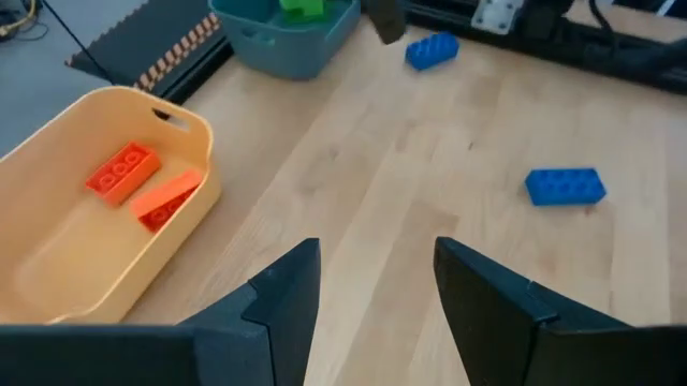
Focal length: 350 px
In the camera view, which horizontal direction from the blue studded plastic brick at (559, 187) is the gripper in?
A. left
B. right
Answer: A
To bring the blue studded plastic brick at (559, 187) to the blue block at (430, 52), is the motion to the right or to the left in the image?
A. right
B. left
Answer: B
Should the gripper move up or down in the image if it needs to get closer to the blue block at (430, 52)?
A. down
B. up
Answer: B
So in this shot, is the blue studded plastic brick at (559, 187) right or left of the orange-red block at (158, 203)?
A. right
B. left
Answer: A
